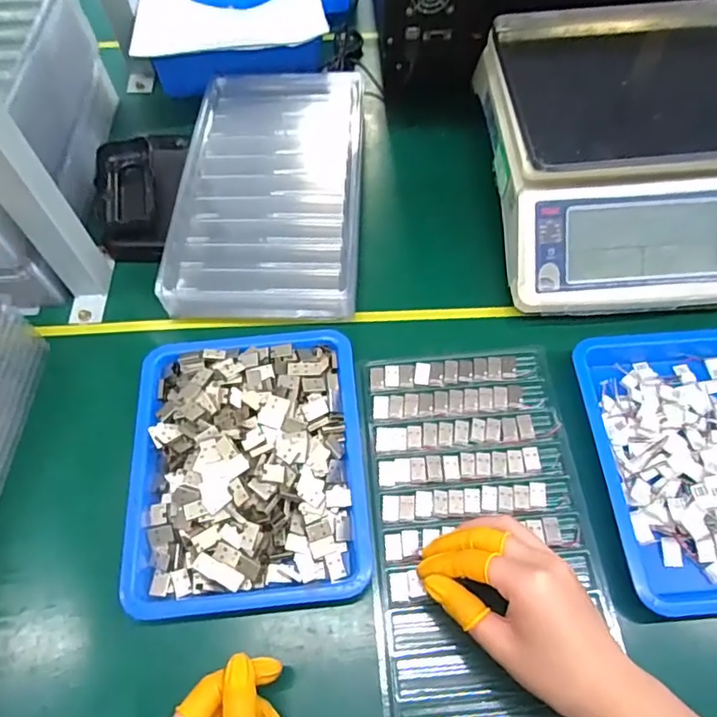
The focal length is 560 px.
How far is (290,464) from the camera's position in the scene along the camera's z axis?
1.342 ft

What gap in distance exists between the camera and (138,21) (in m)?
0.65

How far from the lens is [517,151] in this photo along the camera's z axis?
474 mm

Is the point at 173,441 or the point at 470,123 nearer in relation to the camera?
the point at 173,441

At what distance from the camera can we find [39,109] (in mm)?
520

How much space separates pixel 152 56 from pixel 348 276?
1.190ft

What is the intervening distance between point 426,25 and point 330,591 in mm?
554

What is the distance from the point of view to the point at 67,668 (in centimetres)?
38.0

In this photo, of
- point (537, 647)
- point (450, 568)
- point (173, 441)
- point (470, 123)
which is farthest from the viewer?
point (470, 123)

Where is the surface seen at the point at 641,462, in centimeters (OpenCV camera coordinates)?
(21.7, 8.1, 41.8)

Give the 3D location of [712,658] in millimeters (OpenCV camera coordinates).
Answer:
(273, 232, 410)

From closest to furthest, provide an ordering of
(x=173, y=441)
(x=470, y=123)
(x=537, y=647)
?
(x=537, y=647)
(x=173, y=441)
(x=470, y=123)

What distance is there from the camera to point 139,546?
396 mm

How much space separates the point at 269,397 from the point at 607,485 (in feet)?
0.86

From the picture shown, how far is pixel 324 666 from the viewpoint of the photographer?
370mm

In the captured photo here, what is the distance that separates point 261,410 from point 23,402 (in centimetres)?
21.5

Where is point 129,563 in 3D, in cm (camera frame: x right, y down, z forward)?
(-16.1, 14.5, 38.8)

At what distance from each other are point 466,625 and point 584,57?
1.817 ft

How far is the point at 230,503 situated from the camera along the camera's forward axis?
392 mm

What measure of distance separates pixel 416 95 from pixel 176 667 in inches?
24.05

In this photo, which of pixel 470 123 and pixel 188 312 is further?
pixel 470 123

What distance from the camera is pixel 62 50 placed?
0.55 m

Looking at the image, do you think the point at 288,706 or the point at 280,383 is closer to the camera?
the point at 288,706
